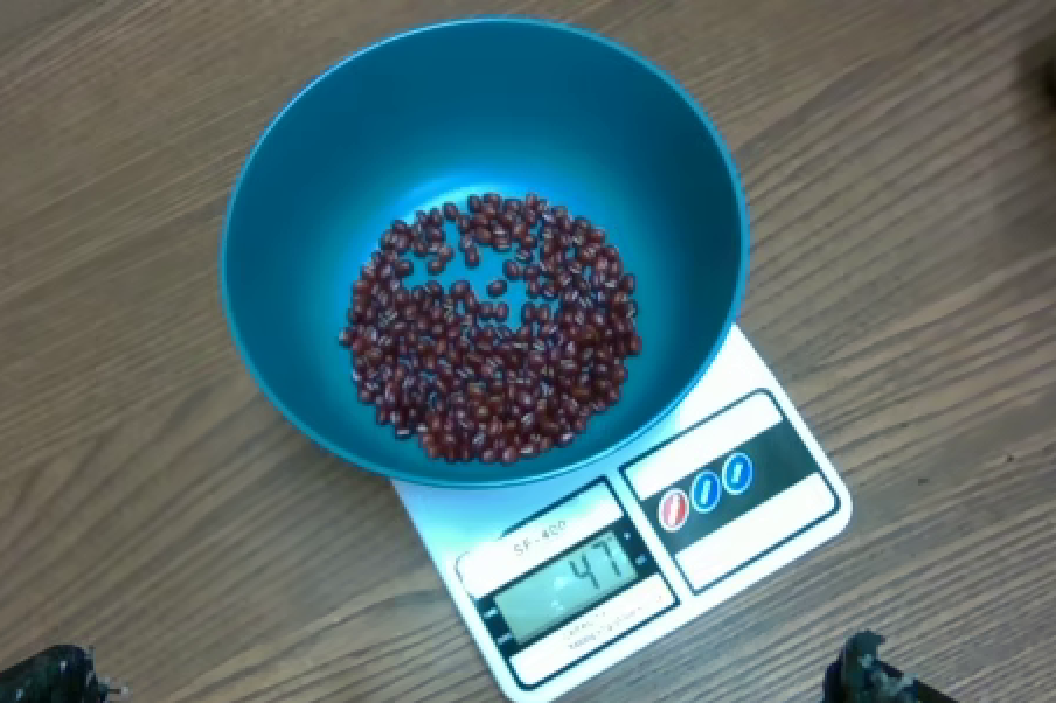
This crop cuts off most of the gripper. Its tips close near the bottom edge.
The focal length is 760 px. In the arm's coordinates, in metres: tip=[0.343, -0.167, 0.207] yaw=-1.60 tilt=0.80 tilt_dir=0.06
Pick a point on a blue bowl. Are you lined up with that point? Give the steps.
Blue bowl: pixel (508, 106)
Where the gripper would land if lowered straight down: (514, 688)
Error right in the image ≈ 0.002 m
Error up in the image ≈ 0.211 m
Image right, in the arm's axes = (cos(yaw), sin(yaw)) = (cos(-1.60), sin(-1.60)) = (-0.029, -1.000)
Image up, in the arm's axes = (-sin(yaw), cos(yaw)) = (1.000, -0.029)
Move = error right × image right + error up × image up = 0.002 × (-0.029, -1.000) + 0.211 × (1.000, -0.029) = (0.211, -0.008) m
Target = tip + move = (0.343, -0.167) + (0.211, -0.008) = (0.554, -0.175) m
Distance to move = √(0.211² + (-0.008)²) = 0.211 m
Lined up (within 0.02 m)? 0.211 ≥ 0.02, so no
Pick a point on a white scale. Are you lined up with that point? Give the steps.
White scale: pixel (587, 559)
Where the gripper would land if lowered straight down: (514, 688)
Error right in the image ≈ 0.029 m
Error up in the image ≈ 0.047 m
Image right, in the arm's axes = (cos(yaw), sin(yaw)) = (cos(-1.60), sin(-1.60)) = (-0.029, -1.000)
Image up, in the arm's axes = (-sin(yaw), cos(yaw)) = (1.000, -0.029)
Move = error right × image right + error up × image up = 0.029 × (-0.029, -1.000) + 0.047 × (1.000, -0.029) = (0.046, -0.030) m
Target = tip + move = (0.343, -0.167) + (0.046, -0.030) = (0.389, -0.197) m
Distance to move = √(0.046² + (-0.030)²) = 0.055 m
Lined up (within 0.02 m)? 0.055 ≥ 0.02, so no
